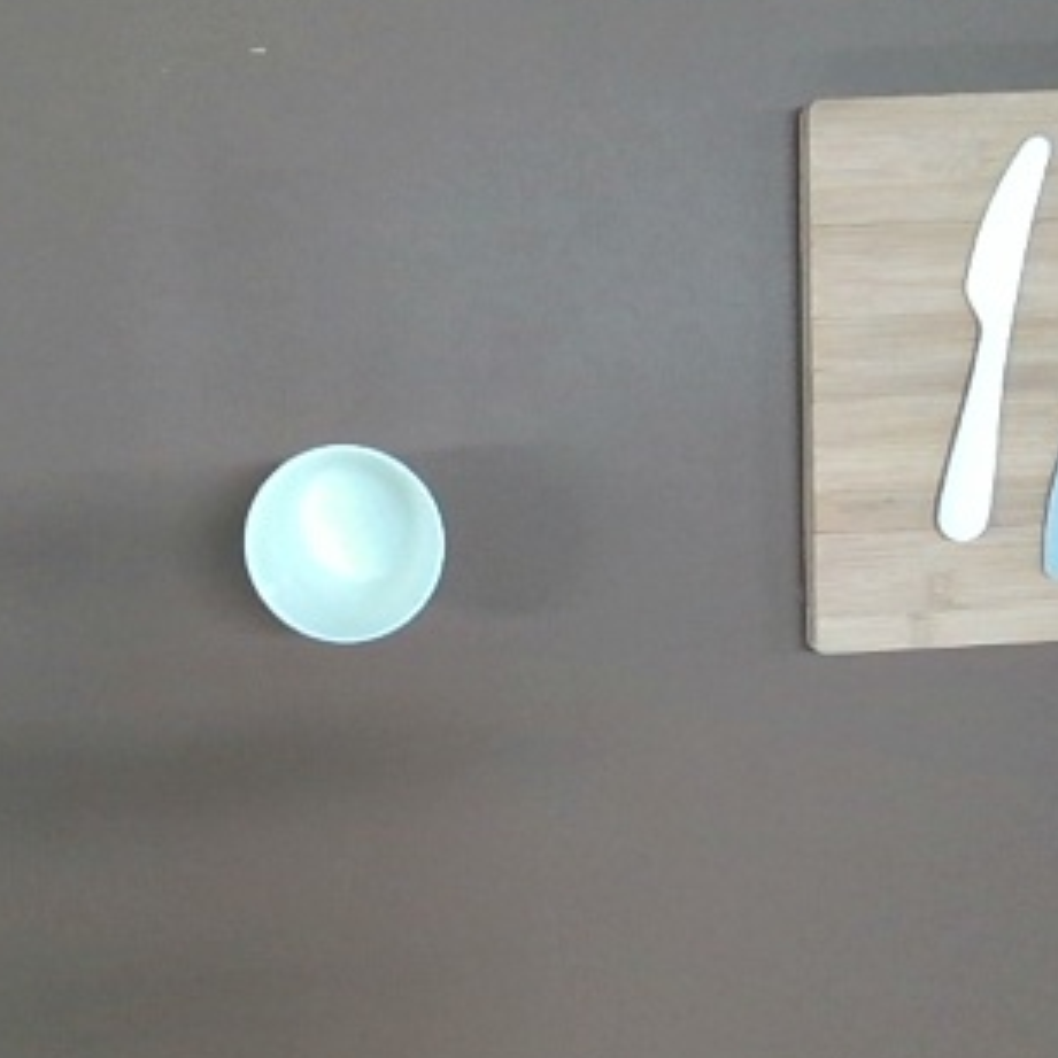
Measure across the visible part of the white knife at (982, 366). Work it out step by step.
True size ~ 16.8 cm
Opposite edges: (954, 540), (1019, 149)
Apparent size = sqrt((1019 - 954)**2 + (540 - 149)**2) = 396 px
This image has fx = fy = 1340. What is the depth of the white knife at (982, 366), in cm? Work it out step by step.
Distance = focal length * true size / apparent size = 1340 * 16.8 / 396 = 56.8 cm
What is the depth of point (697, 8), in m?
0.56
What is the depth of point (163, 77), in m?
0.55
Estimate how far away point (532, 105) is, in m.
0.56
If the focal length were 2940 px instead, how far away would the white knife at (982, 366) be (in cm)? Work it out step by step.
Distance = focal length * true size / apparent size = 2940 * 16.8 / 396 = 124.7 cm
